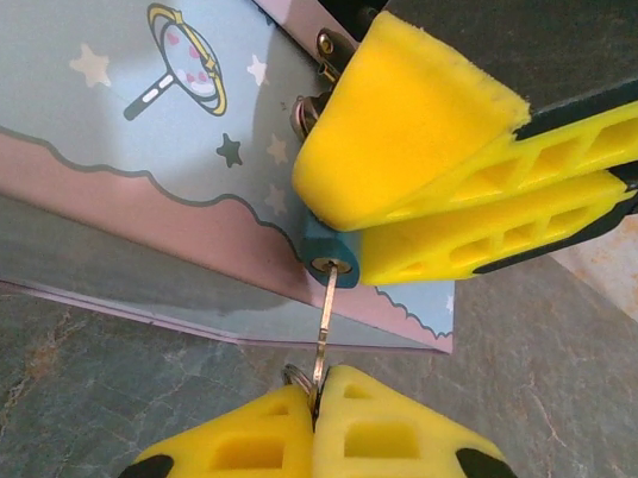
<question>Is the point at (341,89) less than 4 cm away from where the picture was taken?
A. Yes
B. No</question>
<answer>B</answer>
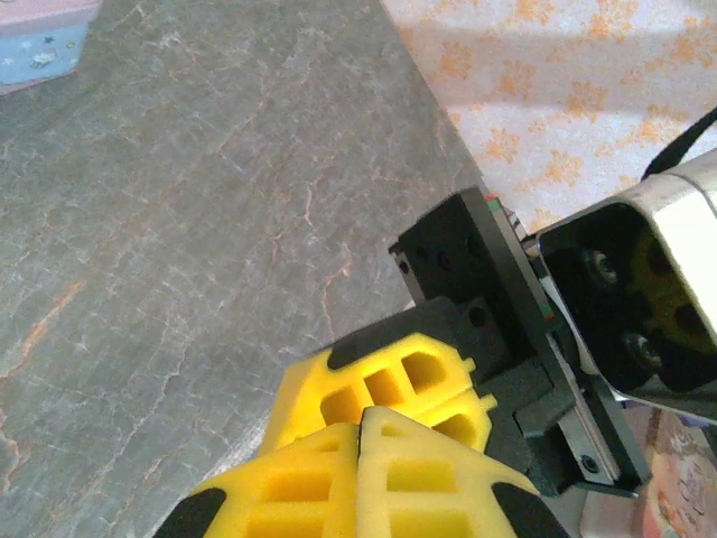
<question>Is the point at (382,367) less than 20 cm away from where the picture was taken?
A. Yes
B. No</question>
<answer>A</answer>
